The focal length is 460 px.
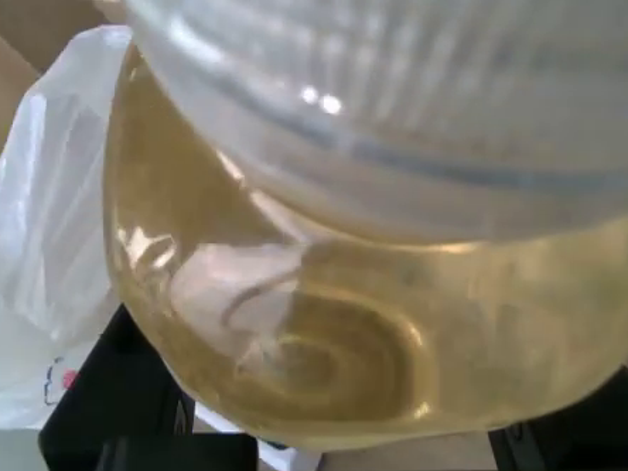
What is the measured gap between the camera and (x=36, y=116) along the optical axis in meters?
0.376

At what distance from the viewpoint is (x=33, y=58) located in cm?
66.9

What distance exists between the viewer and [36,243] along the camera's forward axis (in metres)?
0.390

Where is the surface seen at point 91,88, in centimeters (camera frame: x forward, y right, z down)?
(39.3, -19.6, -12.9)

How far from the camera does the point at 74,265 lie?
418 mm

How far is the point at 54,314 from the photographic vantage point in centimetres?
40.2

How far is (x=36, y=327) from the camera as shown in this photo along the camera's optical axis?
384 mm

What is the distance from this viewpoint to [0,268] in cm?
37.7

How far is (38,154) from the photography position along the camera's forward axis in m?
0.377

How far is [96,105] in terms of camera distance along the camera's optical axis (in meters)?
0.398

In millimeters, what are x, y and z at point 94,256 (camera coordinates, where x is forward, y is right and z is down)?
(431, -211, 20)
